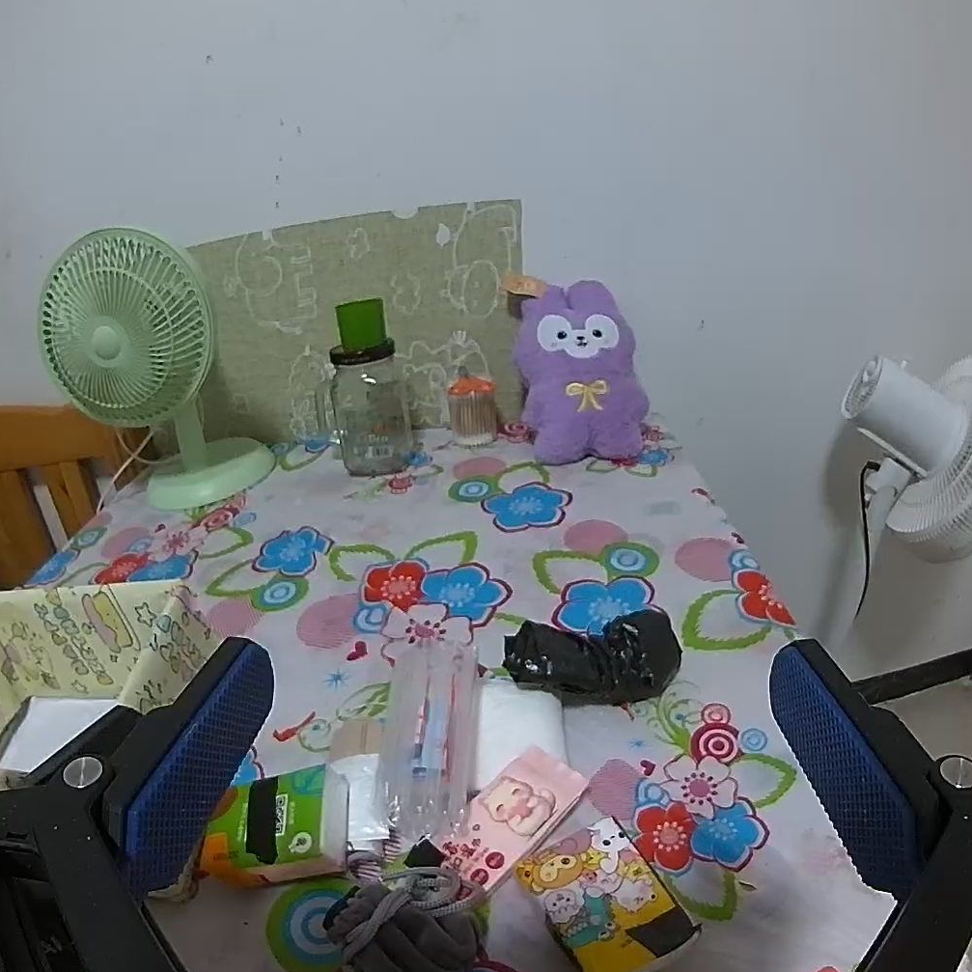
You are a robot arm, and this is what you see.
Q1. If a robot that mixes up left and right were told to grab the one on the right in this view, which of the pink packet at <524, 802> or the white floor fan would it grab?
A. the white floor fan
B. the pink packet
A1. B

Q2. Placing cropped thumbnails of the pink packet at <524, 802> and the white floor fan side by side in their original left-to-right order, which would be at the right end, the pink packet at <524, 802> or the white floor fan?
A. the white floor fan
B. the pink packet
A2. A

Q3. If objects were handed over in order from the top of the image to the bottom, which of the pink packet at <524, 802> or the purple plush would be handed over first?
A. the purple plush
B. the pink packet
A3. A

